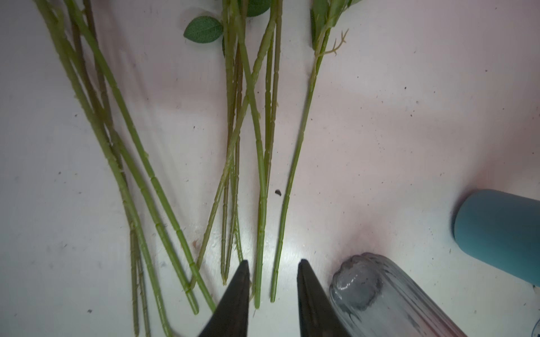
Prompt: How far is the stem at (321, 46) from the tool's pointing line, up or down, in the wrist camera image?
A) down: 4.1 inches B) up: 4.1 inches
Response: B

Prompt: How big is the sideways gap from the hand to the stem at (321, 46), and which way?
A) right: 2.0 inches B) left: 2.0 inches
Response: A

